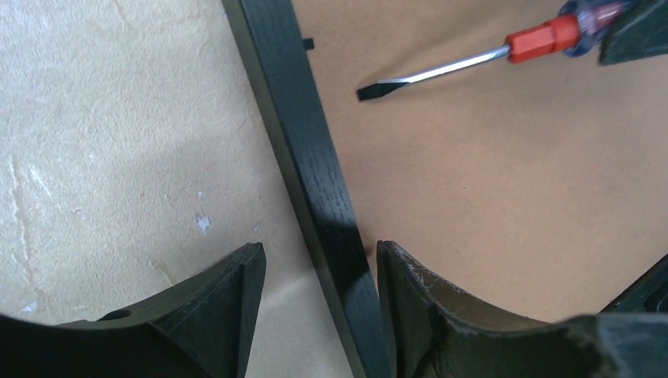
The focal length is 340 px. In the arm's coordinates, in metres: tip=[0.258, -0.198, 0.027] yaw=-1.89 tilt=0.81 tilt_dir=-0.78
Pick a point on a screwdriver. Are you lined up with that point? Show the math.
Screwdriver: at (569, 35)
Where the gripper would land if lowered vertically: (321, 249)
Offset right in the image ≈ 0.075 m
Offset up in the image ≈ 0.086 m
Image right, in the arm's axes = (cos(yaw), sin(yaw)) = (cos(-1.89), sin(-1.89)) = (-0.314, -0.949)
Image up, in the arm's axes = (-sin(yaw), cos(yaw)) = (0.949, -0.314)
Move = offset right × image right + offset up × image up = 0.075 × (-0.314, -0.949) + 0.086 × (0.949, -0.314) = (0.058, -0.098) m
Goal = tip + move = (0.258, -0.198) + (0.058, -0.098) = (0.316, -0.296) m
Distance to move = √(0.058² + (-0.098)²) = 0.114 m
Lined up (within 0.02 m)? 0.114 ≥ 0.02, so no
